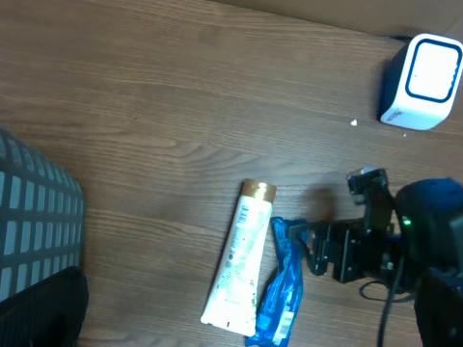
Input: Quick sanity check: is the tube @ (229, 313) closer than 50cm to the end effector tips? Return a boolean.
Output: True
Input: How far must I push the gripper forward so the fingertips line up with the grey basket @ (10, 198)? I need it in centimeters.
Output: 13.7
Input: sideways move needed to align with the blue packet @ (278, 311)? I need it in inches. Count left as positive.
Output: -1.7
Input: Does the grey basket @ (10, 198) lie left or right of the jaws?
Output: left
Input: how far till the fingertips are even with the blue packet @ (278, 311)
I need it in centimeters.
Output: 23.1
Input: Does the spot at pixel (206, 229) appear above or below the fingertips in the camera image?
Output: Above
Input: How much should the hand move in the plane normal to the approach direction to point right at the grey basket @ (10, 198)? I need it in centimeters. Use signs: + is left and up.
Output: (18.3, -5.0)
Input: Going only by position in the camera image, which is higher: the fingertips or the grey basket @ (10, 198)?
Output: The grey basket @ (10, 198)
